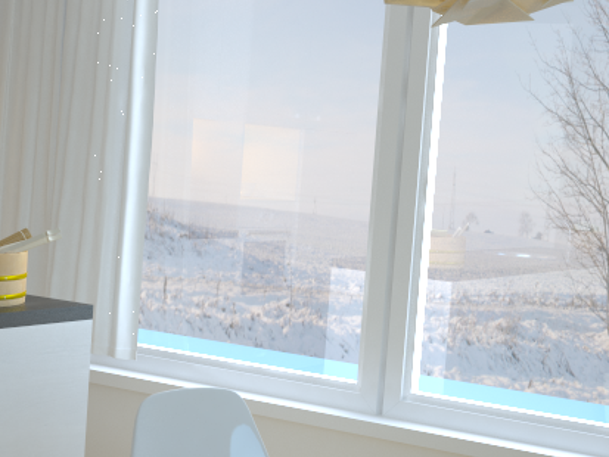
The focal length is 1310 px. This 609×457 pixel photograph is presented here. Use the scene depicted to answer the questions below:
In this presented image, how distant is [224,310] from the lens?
4759 millimetres

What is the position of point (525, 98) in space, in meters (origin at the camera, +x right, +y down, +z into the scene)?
(0.70, -0.42, 4.12)

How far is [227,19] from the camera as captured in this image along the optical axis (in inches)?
187

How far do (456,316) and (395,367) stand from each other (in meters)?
0.28

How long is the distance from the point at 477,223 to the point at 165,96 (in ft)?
4.43

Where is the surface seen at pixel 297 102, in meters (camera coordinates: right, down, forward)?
(-0.02, -0.44, 4.58)

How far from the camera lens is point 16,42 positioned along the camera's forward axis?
200 inches

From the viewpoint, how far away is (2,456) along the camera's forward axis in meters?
3.37

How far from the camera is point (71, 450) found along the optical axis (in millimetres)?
3590

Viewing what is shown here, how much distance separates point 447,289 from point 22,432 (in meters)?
1.50

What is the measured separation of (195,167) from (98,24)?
0.63m

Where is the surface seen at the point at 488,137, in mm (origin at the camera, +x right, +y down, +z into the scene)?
(596, -293, 4190)

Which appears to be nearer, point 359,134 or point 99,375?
point 359,134

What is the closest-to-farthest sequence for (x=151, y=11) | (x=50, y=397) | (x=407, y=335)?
(x=50, y=397), (x=407, y=335), (x=151, y=11)

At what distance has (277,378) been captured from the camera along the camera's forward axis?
4617 millimetres

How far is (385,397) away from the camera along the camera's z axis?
437 cm

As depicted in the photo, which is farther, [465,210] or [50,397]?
[465,210]

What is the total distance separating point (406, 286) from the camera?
4322 mm

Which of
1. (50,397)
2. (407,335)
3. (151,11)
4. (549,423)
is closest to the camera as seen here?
(50,397)

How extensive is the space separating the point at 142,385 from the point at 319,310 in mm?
740

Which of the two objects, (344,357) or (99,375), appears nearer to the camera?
(344,357)

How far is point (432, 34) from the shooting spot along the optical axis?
428 centimetres

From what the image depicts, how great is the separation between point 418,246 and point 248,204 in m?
0.71
